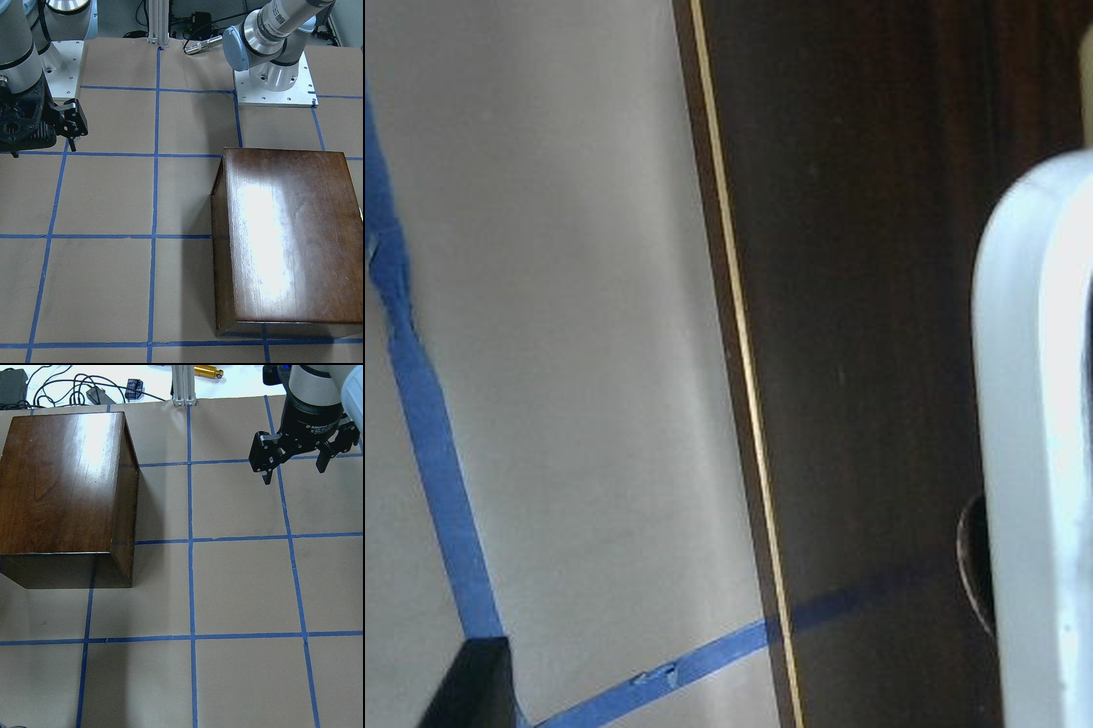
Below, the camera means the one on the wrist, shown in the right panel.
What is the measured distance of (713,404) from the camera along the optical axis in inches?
10.86

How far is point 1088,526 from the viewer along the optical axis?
12.4 cm

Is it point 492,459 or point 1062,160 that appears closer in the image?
point 1062,160

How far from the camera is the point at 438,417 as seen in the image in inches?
9.24

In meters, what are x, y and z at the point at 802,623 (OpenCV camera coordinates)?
(0.021, 0.076, 0.266)

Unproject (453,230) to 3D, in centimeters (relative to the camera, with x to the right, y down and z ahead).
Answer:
(-7.0, -3.4, 22.7)

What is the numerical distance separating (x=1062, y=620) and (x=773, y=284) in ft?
0.409

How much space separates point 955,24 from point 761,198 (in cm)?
7.9

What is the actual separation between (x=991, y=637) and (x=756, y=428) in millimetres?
93

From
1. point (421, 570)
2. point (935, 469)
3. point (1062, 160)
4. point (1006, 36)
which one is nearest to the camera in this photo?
point (1062, 160)

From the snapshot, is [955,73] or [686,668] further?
[686,668]

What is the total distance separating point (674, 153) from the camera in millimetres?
257

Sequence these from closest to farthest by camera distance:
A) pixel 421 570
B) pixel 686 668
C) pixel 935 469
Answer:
pixel 935 469 → pixel 421 570 → pixel 686 668

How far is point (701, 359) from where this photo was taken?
27.1cm

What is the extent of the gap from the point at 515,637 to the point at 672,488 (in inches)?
2.41

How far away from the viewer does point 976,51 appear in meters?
0.154

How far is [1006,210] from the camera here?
121 mm

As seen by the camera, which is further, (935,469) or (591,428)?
(591,428)

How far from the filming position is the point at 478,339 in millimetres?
236

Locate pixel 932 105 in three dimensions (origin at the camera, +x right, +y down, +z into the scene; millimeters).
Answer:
(38, -48, 165)

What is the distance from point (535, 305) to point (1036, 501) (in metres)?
0.155

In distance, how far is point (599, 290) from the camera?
251mm

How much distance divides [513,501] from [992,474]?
15.7 centimetres
